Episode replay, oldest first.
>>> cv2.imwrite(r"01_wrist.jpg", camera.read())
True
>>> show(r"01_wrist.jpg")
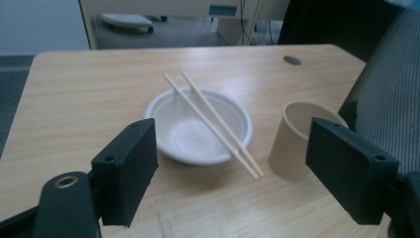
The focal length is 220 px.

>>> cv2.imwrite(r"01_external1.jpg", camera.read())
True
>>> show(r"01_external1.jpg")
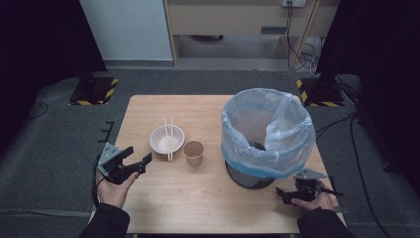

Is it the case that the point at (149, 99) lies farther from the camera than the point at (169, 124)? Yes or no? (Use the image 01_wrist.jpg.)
Yes
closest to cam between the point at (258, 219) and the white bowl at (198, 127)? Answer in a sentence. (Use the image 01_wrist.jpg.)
For the point at (258, 219) versus the white bowl at (198, 127), closer to the camera is the point at (258, 219).
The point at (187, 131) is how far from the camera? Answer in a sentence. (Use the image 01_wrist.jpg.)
From the look of it, the point at (187, 131) is 30.9 cm from the camera.
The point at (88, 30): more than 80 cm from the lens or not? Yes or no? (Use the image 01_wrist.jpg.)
Yes
